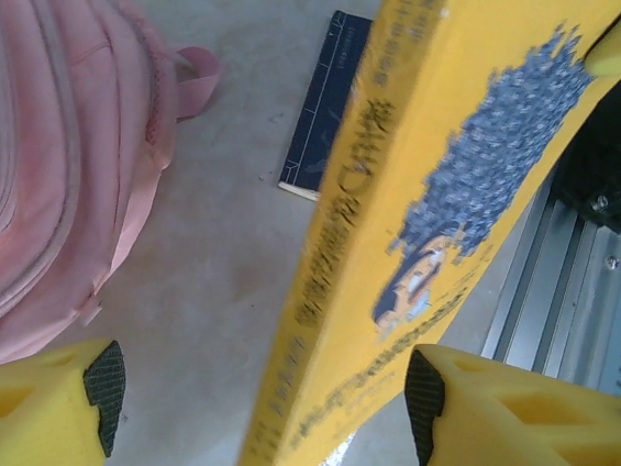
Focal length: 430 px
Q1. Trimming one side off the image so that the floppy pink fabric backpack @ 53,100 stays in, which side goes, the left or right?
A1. right

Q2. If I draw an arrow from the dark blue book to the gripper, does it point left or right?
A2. left

